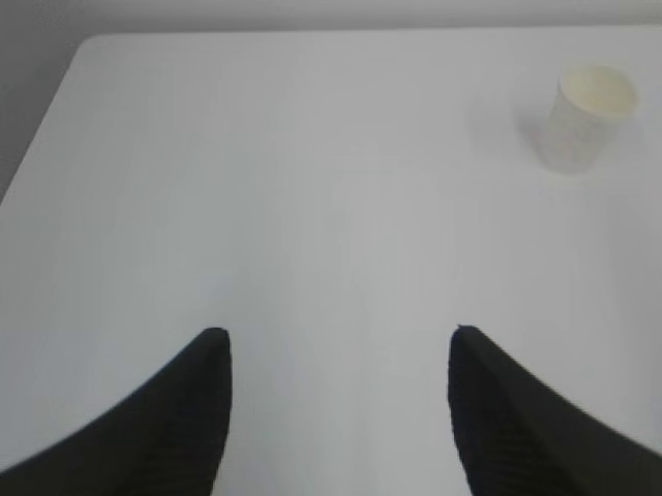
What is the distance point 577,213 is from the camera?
1.626ft

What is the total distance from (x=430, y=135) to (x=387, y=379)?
28.1 centimetres

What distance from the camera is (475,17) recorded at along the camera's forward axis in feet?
2.289

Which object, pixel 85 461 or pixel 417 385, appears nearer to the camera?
pixel 85 461

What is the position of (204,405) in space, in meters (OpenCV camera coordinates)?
(-0.025, 0.034, 0.099)

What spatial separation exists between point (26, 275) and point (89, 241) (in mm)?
60

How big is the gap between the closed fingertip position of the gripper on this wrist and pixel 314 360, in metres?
0.301

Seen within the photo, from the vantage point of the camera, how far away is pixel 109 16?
2.343ft

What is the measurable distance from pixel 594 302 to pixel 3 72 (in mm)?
778

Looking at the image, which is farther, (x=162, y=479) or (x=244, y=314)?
(x=244, y=314)

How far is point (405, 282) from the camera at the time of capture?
0.452 m

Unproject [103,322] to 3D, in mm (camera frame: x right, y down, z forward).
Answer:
(-193, 78, 435)

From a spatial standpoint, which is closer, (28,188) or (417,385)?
(417,385)

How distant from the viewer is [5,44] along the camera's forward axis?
2.289ft

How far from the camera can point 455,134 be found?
56.2 centimetres

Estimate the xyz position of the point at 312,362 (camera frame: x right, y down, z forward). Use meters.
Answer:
(-0.015, 0.106, 0.411)

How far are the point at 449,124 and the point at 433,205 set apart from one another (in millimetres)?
120

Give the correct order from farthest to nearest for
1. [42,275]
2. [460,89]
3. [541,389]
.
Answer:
[460,89] > [42,275] > [541,389]

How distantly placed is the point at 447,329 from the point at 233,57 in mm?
440

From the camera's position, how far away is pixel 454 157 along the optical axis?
1.776 ft

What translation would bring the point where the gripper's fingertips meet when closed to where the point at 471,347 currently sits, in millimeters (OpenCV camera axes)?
(26, -8, -16)

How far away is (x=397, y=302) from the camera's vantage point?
44.2 centimetres

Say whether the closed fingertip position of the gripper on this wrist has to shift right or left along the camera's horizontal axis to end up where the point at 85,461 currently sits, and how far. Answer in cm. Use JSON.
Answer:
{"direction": "left", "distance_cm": 3.5}

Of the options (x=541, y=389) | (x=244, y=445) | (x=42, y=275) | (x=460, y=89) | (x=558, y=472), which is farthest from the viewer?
(x=460, y=89)

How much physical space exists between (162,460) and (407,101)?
56.1cm

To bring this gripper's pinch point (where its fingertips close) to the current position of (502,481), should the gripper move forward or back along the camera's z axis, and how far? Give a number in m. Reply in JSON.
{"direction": "back", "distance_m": 0.032}

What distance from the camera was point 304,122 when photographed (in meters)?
0.578
